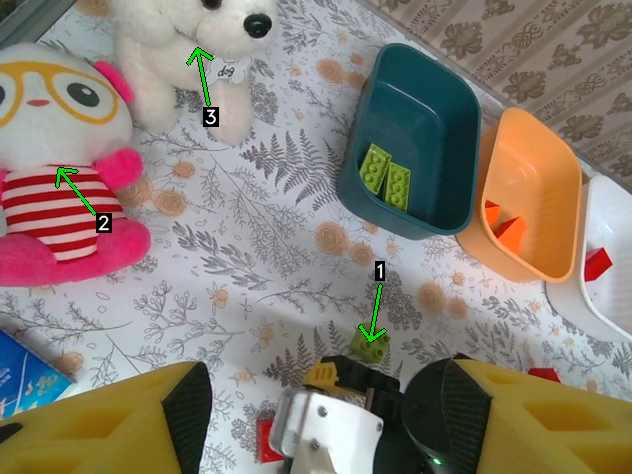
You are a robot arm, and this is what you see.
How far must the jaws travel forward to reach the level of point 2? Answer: Approximately 0.207 m.
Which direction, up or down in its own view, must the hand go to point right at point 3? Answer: Up.
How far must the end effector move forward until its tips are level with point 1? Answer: Approximately 0.246 m.
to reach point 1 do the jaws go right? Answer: Yep.
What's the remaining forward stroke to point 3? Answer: Approximately 0.276 m.
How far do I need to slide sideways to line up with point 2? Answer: Left by 0.196 m.
